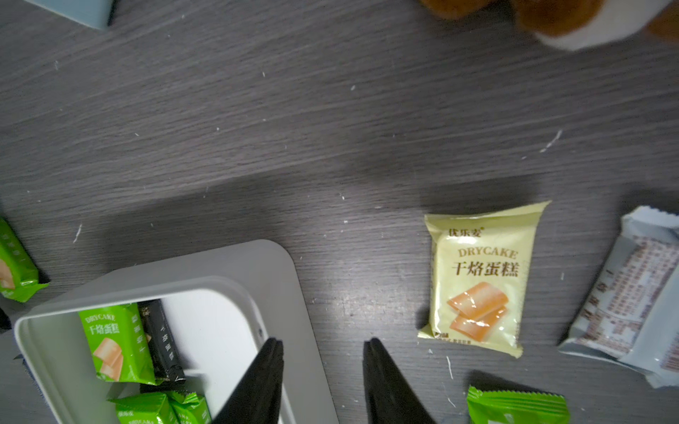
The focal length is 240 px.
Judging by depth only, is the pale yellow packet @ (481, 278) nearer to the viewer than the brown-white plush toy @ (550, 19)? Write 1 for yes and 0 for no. 0
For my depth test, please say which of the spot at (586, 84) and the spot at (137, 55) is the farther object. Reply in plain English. My answer is the spot at (137, 55).
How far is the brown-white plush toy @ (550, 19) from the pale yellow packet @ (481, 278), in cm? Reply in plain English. approx 10.5 centimetres
